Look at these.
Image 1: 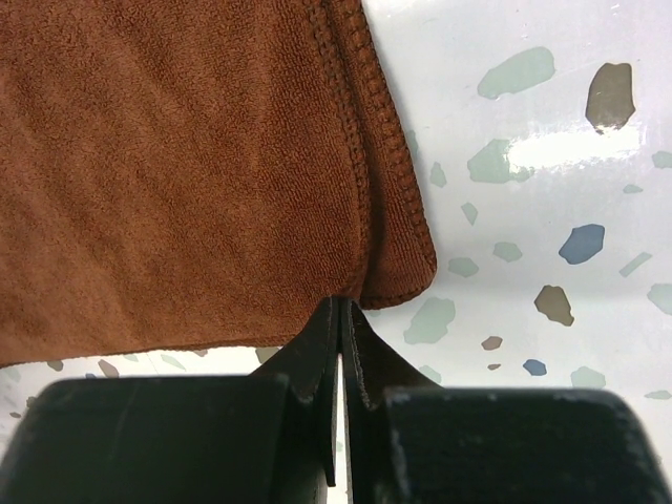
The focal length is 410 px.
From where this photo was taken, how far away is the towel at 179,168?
15.5 centimeters.
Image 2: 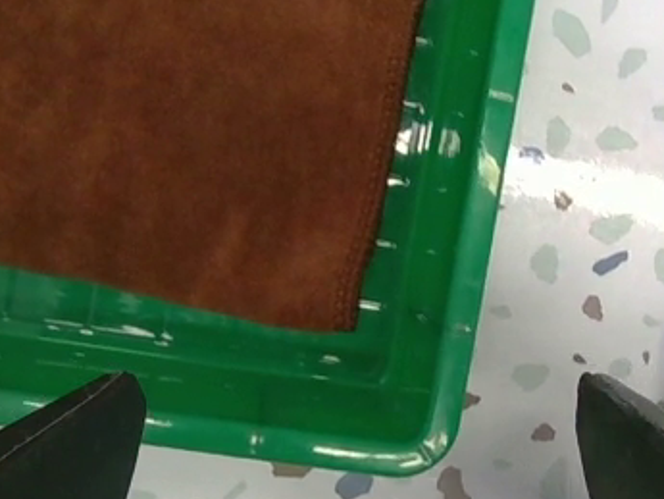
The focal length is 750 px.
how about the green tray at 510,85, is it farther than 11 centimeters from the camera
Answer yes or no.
Yes.
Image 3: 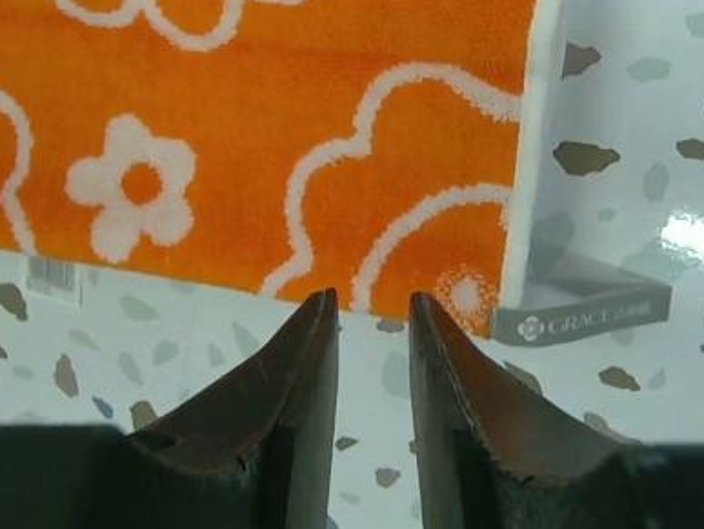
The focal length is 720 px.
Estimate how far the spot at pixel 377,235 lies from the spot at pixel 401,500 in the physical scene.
11.8 centimeters.
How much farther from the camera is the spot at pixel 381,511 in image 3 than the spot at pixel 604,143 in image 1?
16.7 centimeters.
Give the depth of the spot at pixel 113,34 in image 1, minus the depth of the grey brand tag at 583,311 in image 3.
-8.0 centimeters.
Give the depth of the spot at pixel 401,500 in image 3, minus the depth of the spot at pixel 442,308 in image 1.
12.1 centimeters.
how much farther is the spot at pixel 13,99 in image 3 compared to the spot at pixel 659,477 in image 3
21.9 centimeters.
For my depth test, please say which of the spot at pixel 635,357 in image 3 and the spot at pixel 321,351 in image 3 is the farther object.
The spot at pixel 635,357 in image 3.
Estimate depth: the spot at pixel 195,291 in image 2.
27.3 centimeters.
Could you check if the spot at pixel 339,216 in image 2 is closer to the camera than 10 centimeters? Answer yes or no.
No.
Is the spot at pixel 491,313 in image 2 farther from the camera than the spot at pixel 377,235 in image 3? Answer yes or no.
Yes.
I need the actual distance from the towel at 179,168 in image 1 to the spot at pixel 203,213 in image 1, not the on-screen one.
1.9 centimeters.
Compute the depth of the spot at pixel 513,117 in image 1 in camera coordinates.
12.4 centimeters.
